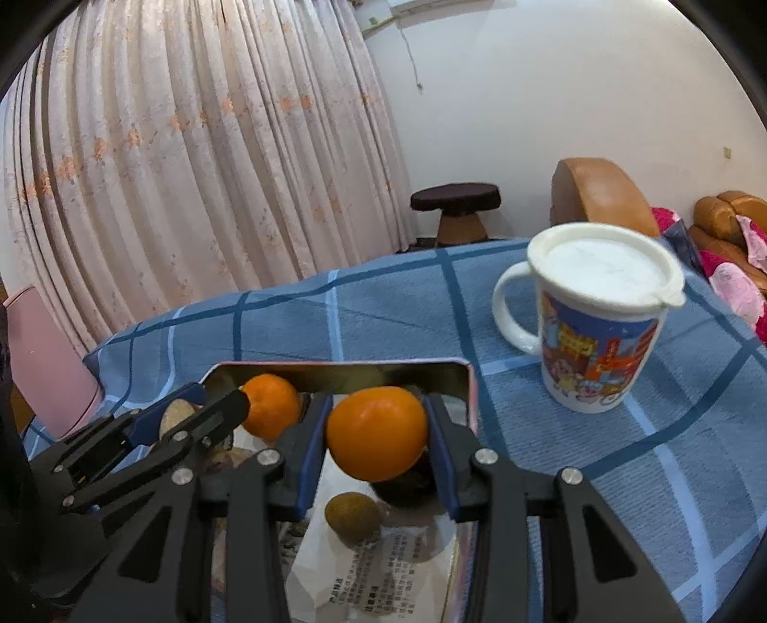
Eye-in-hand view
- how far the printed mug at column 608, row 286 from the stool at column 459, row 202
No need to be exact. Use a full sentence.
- Taking depth into account, the printed mug at column 608, row 286 and the stool at column 459, row 202 are 1.80 m apart.
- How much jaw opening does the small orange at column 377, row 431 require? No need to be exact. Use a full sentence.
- From the image, the width of the small orange at column 377, row 431 is estimated at 0.04 m.
